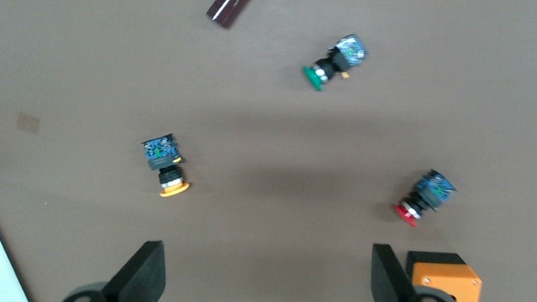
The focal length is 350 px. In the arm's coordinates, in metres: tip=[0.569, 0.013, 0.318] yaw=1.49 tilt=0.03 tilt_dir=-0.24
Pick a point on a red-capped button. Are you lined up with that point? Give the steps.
Red-capped button: at (422, 196)
Where the gripper would land: (285, 132)
Error right in the image ≈ 0.182 m
Error up in the image ≈ -0.086 m
Image right, in the arm's axes = (cos(yaw), sin(yaw)) = (cos(1.49), sin(1.49)) = (0.081, 0.997)
Image up, in the arm's axes = (-sin(yaw), cos(yaw)) = (-0.997, 0.081)
Move = error right · image right + error up · image up = 0.182 · (0.081, 0.997) + (-0.086) · (-0.997, 0.081) = (0.100, 0.174) m
Target = tip + move = (0.569, 0.013) + (0.100, 0.174) = (0.669, 0.187) m
Distance to move = √(0.100² + 0.174²) = 0.201 m
Lined up (within 0.02 m)? 0.201 ≥ 0.02, so no
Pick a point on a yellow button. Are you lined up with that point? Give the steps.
Yellow button: at (163, 168)
Where the gripper would land: (285, 132)
Error right in the image ≈ -0.160 m
Error up in the image ≈ -0.042 m
Image right, in the arm's axes = (cos(yaw), sin(yaw)) = (cos(1.49), sin(1.49)) = (0.081, 0.997)
Image up, in the arm's axes = (-sin(yaw), cos(yaw)) = (-0.997, 0.081)
Move = error right · image right + error up · image up = -0.160 · (0.081, 0.997) + (-0.042) · (-0.997, 0.081) = (0.029, -0.163) m
Target = tip + move = (0.569, 0.013) + (0.029, -0.163) = (0.598, -0.150) m
Distance to move = √(0.029² + (-0.163)²) = 0.166 m
Lined up (within 0.02 m)? 0.166 ≥ 0.02, so no
